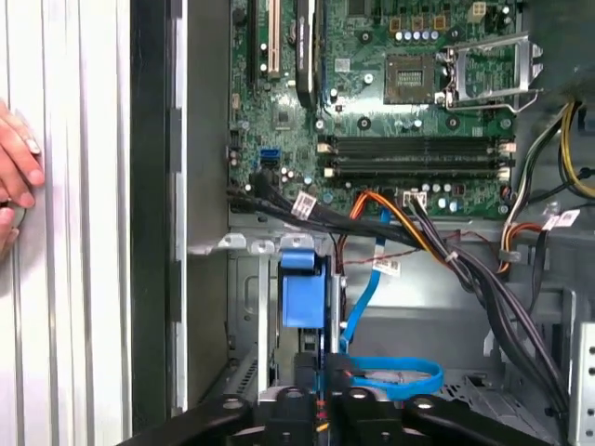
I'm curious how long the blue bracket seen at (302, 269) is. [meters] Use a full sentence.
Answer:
The object referred to as the blue bracket seen at (302, 269) is roughly 0.04 metres long.
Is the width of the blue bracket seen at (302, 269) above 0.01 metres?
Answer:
Yes.
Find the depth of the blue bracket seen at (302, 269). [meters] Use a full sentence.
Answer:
The blue bracket seen at (302, 269) is at a depth of 0.19 metres.
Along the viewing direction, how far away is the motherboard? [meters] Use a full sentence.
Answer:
In this image, the depth of the motherboard is roughly 0.33 metres.
